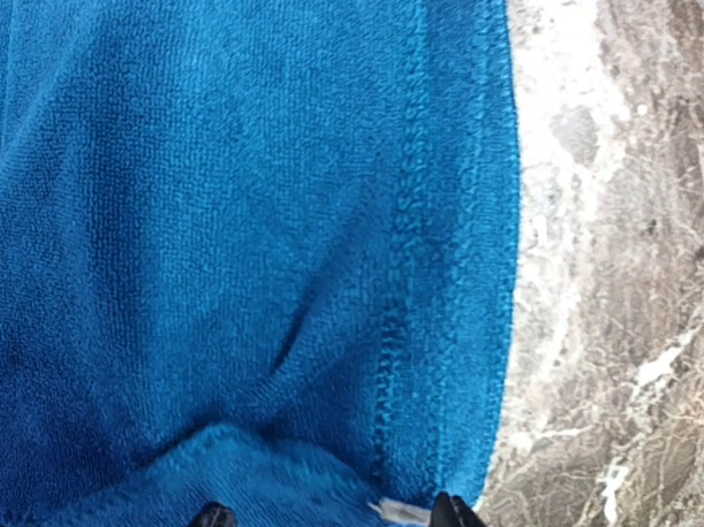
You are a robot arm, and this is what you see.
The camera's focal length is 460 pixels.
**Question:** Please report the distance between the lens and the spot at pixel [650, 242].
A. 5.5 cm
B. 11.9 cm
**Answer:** B

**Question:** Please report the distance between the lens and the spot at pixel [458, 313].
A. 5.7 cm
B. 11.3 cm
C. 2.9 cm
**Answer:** B

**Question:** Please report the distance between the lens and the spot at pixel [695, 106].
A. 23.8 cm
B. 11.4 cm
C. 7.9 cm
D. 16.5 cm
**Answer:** B

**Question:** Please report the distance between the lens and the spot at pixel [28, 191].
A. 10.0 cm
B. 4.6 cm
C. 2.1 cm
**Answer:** A

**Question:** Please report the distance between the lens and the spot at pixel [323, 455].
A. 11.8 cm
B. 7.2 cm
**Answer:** A

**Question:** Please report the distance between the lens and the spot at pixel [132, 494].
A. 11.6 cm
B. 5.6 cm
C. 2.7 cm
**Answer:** A

